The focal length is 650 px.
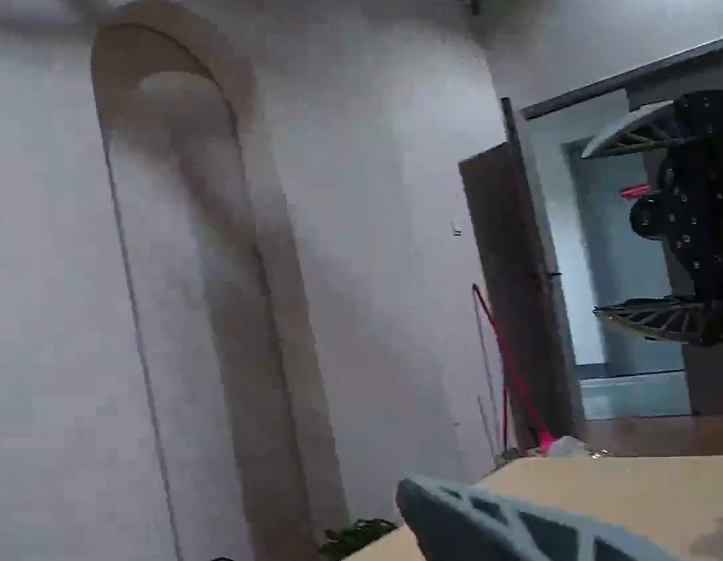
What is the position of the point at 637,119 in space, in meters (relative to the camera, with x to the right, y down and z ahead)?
(0.150, -0.087, 0.372)

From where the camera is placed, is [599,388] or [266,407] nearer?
[266,407]

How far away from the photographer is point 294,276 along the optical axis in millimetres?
2503

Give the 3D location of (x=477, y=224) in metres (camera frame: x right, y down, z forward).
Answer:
(0.716, -0.347, 4.184)

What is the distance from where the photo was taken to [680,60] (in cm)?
411.6

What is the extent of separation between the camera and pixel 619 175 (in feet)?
20.098

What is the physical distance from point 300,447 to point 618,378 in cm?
400.3

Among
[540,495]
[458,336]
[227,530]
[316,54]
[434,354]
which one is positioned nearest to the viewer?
[540,495]

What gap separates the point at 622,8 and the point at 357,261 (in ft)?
9.351

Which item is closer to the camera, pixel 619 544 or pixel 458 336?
pixel 619 544

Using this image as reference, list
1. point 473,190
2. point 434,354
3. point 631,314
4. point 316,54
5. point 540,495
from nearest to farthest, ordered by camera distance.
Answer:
point 631,314 < point 540,495 < point 316,54 < point 434,354 < point 473,190

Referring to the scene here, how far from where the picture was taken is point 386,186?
3.079m

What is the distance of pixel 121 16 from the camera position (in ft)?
6.904

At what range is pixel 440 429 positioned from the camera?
3034 millimetres

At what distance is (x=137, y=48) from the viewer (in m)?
2.291

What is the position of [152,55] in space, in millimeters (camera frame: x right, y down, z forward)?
(-759, -867, 2348)

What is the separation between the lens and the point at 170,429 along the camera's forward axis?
2.044 m

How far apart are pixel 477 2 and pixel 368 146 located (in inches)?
97.48

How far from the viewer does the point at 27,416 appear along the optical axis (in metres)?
1.512

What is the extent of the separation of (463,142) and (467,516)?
4385 mm

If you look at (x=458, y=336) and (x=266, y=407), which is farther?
(x=458, y=336)

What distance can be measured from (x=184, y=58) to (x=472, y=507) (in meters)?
2.639

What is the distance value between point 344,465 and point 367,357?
0.464 meters
